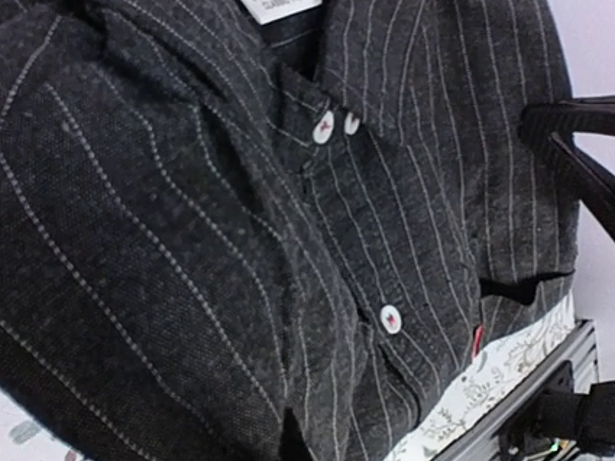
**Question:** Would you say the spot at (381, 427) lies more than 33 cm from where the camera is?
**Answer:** No

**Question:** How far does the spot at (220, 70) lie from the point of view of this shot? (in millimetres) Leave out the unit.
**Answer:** 118

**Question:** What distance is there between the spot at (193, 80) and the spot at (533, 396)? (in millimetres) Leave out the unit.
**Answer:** 617

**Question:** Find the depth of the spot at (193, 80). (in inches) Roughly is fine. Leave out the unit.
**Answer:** 4

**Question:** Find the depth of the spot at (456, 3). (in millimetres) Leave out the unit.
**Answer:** 182

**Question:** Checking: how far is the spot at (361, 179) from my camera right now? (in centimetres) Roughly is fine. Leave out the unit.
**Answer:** 17

